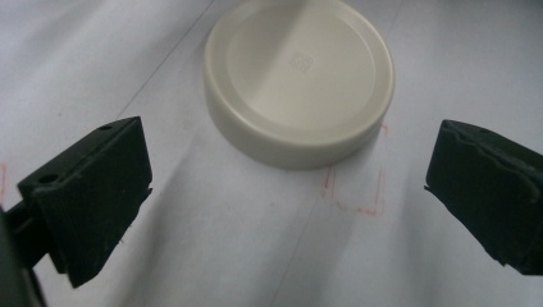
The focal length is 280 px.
Q: Judging by depth only, is the cream round lid @ (299, 79) nearer to the viewer than the spot at pixel (82, 238)? Yes or no?
A: No
Q: Check whether the distance from the camera to the spot at pixel (112, 273) exceeds 5 centimetres. Yes or no?
A: Yes
Q: Estimate how far the cream round lid @ (299, 79) lies from the spot at pixel (302, 229) in the physical scene. Roughly is fine. Spell it out.
A: Six centimetres
Q: Quick one: depth of the spot at pixel (254, 77)? Roughly is fine. Spell it out.
A: Eleven centimetres
Q: Report the depth value at the spot at pixel (89, 168). Roughly is fine. Spell it out.
A: Six centimetres
Q: How far are the spot at pixel (82, 238) and the spot at pixel (153, 109) from each other? Roughly is fine. Spell it out.
A: Seven centimetres
Q: Guess how far the spot at pixel (153, 109) is from the lens. Roughly is fine. Spell it out.
A: Twelve centimetres
Q: Please report the distance between the lens and the spot at pixel (302, 229). Roughly is fine. Spell it out.
A: Eleven centimetres
